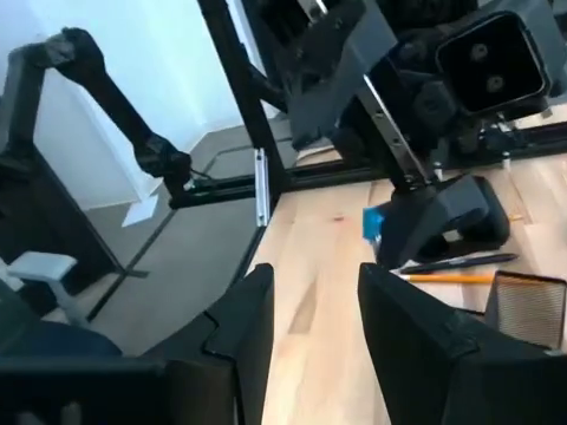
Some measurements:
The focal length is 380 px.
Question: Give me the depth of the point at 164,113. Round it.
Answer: Approximately 3.3 m.

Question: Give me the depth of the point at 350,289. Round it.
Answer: Approximately 0.5 m.

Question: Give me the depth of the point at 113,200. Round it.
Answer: Approximately 3.2 m.

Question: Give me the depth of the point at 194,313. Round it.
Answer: Approximately 1.9 m.

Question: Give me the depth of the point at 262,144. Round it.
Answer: Approximately 0.7 m.

